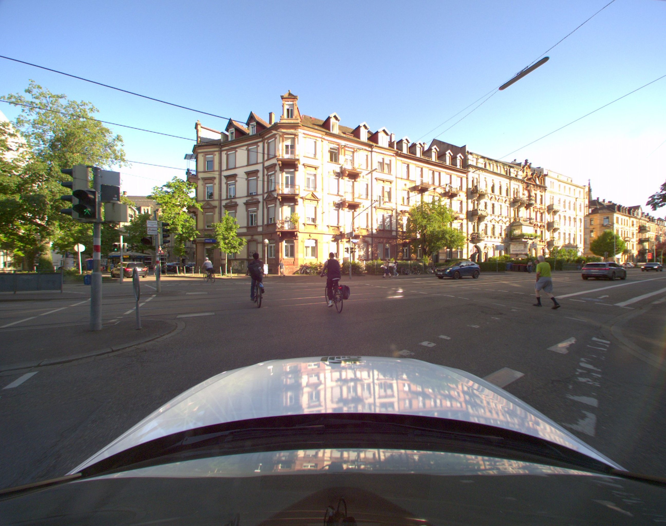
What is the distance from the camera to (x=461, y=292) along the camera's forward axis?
11777 mm

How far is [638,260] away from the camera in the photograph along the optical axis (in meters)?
78.9

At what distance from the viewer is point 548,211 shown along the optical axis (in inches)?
2042

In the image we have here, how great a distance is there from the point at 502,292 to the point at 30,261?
2240 inches

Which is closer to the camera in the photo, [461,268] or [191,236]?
[461,268]

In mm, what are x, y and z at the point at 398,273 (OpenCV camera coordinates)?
(6066, 1149, 24808)

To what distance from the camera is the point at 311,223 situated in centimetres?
2736

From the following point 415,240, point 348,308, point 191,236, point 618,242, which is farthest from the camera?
point 618,242

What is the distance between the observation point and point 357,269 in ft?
84.2

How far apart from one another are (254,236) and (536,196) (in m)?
53.7

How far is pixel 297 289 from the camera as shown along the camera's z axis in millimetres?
13419

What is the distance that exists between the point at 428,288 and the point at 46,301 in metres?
16.4

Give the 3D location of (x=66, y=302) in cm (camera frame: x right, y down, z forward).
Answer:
(-976, 145, 897)

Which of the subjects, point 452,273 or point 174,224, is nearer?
point 452,273

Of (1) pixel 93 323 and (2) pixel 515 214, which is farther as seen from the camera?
(2) pixel 515 214

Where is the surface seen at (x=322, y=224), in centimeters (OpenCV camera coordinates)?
(-166, -405, 2776)

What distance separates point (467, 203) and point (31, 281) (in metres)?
45.7

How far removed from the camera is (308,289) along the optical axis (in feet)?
44.1

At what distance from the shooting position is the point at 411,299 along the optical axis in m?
9.53

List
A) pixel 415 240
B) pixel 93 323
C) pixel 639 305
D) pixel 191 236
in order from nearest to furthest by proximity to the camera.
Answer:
pixel 93 323 < pixel 639 305 < pixel 191 236 < pixel 415 240

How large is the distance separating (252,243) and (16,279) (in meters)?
19.5

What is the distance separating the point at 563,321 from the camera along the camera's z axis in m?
6.64

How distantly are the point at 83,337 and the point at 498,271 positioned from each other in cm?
3959
